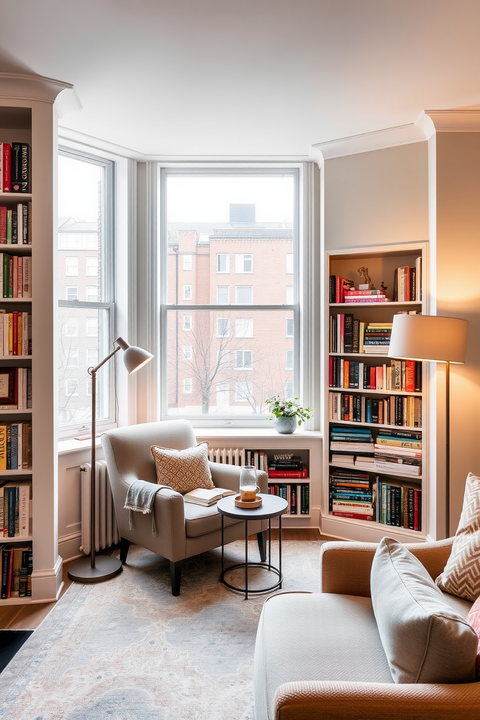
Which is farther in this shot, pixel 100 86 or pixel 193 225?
pixel 193 225

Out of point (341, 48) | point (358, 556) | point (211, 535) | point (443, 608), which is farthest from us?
point (211, 535)

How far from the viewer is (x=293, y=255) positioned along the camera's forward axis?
4.14m

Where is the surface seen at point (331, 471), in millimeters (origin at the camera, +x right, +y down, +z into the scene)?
(714, 873, 3791)

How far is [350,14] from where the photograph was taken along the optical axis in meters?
2.15

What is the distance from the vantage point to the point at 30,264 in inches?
110

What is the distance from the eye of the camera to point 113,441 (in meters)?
3.16

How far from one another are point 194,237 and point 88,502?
2.27m

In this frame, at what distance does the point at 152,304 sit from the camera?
400 cm

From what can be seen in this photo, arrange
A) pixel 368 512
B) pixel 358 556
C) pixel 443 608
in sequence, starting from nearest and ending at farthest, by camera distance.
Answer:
pixel 443 608
pixel 358 556
pixel 368 512

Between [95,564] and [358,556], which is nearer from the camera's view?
[358,556]

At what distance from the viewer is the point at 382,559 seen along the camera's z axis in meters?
1.58

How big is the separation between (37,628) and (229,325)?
2519mm

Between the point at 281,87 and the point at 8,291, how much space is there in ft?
6.47

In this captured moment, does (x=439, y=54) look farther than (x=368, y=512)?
No

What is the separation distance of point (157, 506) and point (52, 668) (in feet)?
3.02

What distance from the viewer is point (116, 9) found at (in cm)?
213

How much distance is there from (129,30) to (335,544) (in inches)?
97.7

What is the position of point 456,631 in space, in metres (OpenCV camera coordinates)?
(0.51, 0.64, 1.15)

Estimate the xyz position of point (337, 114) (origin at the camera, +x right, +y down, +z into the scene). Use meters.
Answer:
(0.63, -1.59, 3.15)

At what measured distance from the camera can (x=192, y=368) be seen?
4.11m

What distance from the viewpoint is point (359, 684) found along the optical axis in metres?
1.20

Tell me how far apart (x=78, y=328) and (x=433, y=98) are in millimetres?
2848
